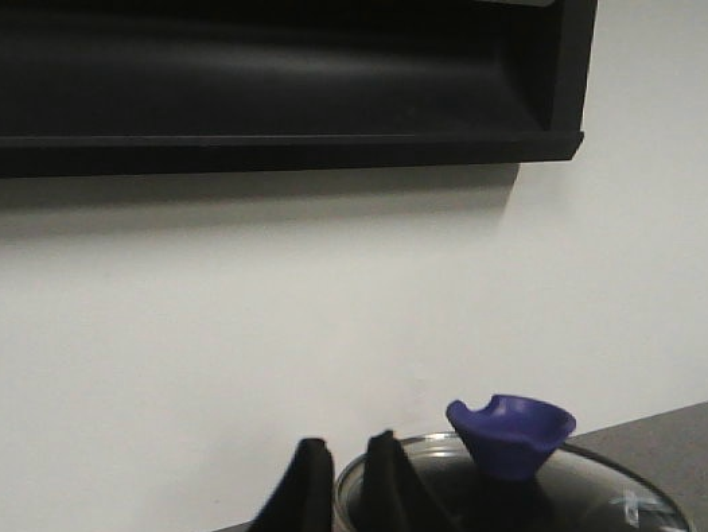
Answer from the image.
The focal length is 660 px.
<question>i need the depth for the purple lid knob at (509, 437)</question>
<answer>The purple lid knob at (509, 437) sits about 29.6 centimeters away.</answer>
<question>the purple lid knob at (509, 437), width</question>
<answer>About 4.8 centimeters, judging by the image.</answer>
